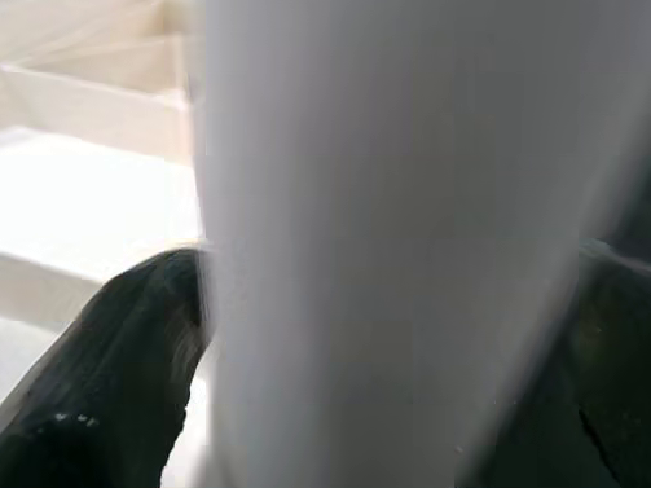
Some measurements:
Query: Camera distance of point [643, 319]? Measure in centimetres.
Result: around 7.1 centimetres
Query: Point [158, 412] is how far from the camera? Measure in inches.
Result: around 2.8 inches
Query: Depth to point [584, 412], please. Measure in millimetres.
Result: around 86 millimetres
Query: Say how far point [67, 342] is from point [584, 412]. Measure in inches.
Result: around 3.1 inches
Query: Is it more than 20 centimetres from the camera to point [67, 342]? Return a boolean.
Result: false
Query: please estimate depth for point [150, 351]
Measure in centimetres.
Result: around 6.8 centimetres
